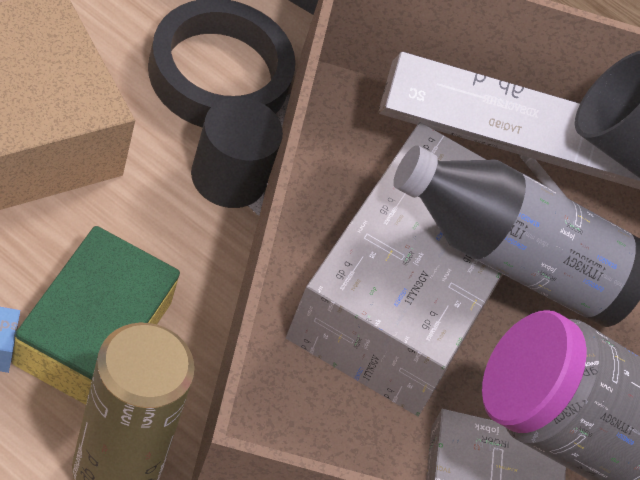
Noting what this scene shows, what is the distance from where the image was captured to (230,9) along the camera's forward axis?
4.155ft

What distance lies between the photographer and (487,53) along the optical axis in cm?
124.9

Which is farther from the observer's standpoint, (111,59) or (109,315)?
(111,59)

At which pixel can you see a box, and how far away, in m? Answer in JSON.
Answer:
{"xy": [394, 291], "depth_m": 1.107}

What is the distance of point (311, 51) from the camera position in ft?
3.713

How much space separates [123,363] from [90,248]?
0.169 m

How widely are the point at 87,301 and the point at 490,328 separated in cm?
27.6

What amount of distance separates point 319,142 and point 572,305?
0.225m

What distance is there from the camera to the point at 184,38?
50.02 inches

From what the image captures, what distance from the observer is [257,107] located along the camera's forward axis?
1.181 m

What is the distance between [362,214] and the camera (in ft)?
3.725

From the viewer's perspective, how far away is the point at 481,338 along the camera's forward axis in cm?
118.0

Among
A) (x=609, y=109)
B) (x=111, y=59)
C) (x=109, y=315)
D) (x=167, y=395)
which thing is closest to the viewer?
(x=167, y=395)

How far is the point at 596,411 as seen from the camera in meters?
0.968

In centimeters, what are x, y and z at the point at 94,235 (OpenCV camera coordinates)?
(-14.2, -0.3, 111.5)

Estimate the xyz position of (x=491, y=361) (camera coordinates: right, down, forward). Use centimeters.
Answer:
(9.8, 6.9, 101.3)

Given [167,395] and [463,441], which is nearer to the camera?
[167,395]

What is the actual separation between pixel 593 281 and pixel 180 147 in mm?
301

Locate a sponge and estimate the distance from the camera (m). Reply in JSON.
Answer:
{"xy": [91, 310], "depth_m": 1.084}
